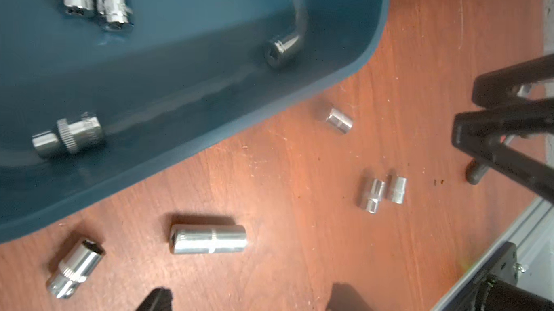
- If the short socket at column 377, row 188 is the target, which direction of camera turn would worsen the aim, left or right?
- left
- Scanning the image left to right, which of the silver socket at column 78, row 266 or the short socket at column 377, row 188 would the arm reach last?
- the short socket
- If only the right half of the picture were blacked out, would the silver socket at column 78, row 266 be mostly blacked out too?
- no
